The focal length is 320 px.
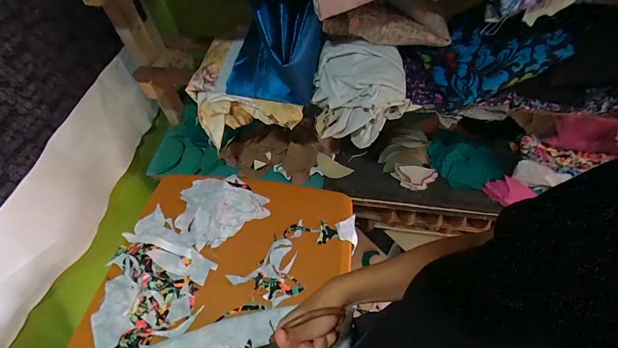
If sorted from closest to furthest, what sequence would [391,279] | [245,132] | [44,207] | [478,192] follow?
[391,279] < [44,207] < [478,192] < [245,132]

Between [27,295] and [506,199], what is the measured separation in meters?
1.135

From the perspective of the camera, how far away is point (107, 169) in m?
0.884

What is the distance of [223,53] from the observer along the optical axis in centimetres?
72.1

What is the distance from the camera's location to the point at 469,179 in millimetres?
854

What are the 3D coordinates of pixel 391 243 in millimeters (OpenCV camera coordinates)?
(370, 313, 1454)

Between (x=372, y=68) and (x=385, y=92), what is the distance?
5.2cm

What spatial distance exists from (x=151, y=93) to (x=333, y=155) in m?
0.506

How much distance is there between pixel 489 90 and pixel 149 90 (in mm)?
779

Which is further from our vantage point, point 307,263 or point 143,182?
point 143,182

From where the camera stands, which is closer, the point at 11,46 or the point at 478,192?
the point at 11,46

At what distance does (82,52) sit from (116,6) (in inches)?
5.05

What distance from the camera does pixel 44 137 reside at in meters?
0.665

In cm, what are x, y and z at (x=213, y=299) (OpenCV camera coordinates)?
(-18.2, 23.9, 61.2)

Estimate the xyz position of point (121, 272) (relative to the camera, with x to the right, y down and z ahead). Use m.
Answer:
(-0.382, 0.200, 0.656)

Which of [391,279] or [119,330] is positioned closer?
[391,279]

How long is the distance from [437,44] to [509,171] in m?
0.427

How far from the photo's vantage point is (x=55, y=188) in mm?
724

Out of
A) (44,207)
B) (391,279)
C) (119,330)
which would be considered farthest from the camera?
(44,207)

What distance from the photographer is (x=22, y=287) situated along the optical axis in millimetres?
676

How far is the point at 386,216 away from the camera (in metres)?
1.088

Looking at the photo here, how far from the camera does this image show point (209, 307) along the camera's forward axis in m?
0.604

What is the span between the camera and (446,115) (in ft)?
2.182
